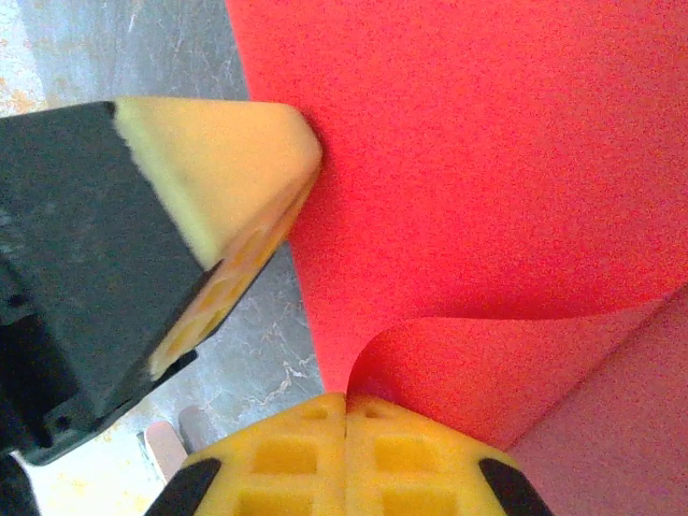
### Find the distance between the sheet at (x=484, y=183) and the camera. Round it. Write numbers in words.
three inches

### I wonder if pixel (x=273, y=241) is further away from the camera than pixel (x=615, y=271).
yep

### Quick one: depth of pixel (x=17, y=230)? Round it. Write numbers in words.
three inches

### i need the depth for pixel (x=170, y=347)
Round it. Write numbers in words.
three inches

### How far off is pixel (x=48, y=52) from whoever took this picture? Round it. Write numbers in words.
fifteen inches

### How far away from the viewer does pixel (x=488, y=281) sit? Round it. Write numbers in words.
three inches

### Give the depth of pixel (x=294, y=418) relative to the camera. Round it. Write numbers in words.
three inches

